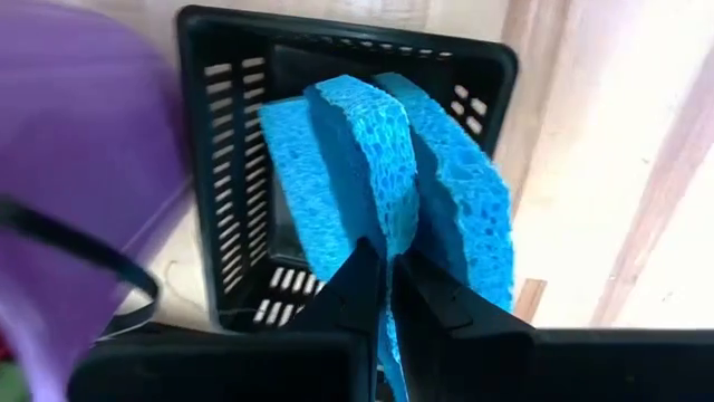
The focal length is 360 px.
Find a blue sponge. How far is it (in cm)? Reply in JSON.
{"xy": [464, 213], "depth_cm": 8.2}
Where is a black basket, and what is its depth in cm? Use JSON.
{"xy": [257, 55], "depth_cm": 15.8}
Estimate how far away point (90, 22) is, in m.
0.162
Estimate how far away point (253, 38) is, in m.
0.149
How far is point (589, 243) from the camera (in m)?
0.189
